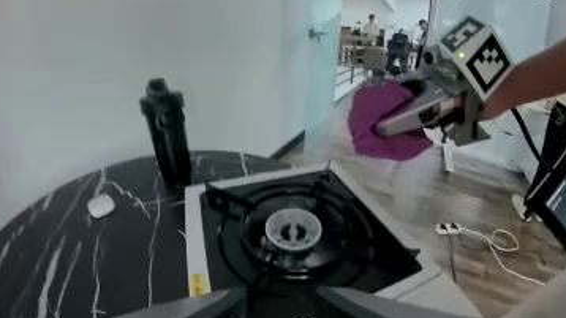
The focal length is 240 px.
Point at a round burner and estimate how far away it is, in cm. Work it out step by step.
Location: (294, 230)
Edges: (264, 230), (321, 230)
Span in the image = 321 - 264 = 57 px
True span ~ 6.4 cm
Distance = focal length * true span / span in the image = 240 * 6.4 / 57 = 26.9 cm
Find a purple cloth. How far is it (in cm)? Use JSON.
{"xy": [375, 100], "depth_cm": 27.6}
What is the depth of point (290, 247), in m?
0.23
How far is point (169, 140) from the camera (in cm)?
44.2
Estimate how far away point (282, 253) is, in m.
0.23
